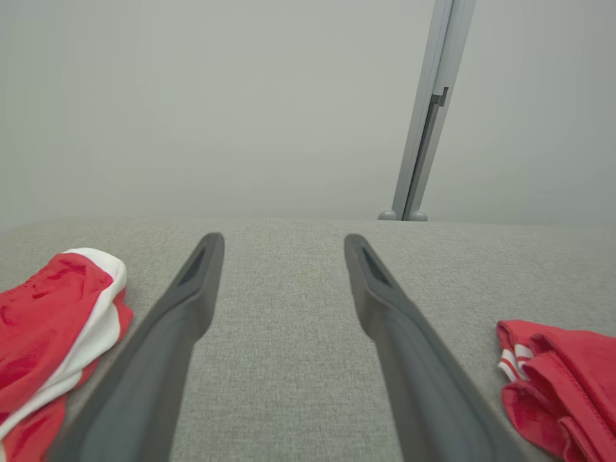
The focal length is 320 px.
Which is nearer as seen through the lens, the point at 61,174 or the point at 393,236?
the point at 393,236

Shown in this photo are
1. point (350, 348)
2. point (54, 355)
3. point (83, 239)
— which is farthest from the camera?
point (83, 239)

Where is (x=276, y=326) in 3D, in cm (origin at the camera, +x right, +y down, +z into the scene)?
(-2.4, 7.2, 23.9)

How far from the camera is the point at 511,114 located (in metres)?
0.62

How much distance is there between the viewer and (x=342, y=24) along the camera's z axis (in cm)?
53.1

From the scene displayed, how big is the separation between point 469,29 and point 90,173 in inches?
31.46

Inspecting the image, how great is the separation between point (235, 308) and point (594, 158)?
2.675 ft

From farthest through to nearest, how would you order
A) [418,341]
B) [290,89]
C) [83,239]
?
[290,89], [83,239], [418,341]

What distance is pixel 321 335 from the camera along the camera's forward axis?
0.767 ft

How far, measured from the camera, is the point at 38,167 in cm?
64.5

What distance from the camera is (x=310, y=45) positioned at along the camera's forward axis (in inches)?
21.47

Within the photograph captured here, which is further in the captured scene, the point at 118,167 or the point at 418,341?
the point at 118,167

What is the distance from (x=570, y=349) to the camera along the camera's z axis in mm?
192

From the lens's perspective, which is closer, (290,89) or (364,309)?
(364,309)

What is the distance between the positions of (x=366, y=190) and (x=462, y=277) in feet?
1.35

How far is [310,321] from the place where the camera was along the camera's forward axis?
0.24 meters

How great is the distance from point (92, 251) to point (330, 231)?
24.1cm

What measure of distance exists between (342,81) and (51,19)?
53.4cm

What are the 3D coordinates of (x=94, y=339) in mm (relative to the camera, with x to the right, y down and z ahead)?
(-138, 70, 196)

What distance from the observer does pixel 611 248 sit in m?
0.38

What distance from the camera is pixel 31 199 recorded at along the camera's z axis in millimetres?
683

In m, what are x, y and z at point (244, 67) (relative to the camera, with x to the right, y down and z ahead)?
(-0.117, -0.301, 0.560)

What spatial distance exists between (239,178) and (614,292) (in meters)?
0.60
